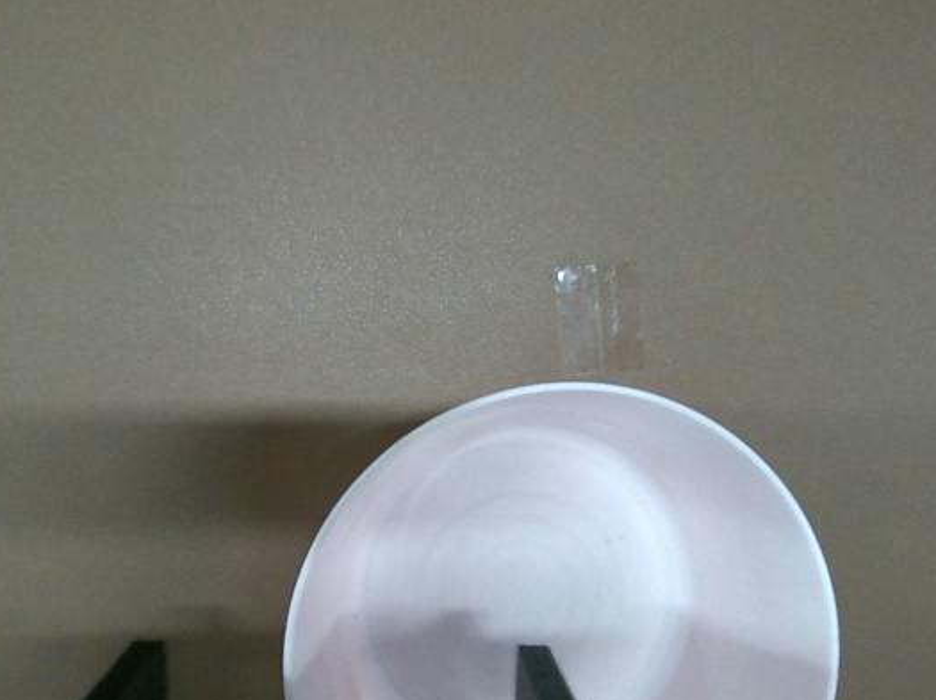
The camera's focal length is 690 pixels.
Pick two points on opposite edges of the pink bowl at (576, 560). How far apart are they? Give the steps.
True size ≈ 11.6 cm
Edges: (285, 640), (822, 556)
Apparent size = √((822 − 285)² + (640 − 556)²) = 544 px
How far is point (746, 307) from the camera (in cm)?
18.2
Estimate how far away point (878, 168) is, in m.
0.181
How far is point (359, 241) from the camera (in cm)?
17.6
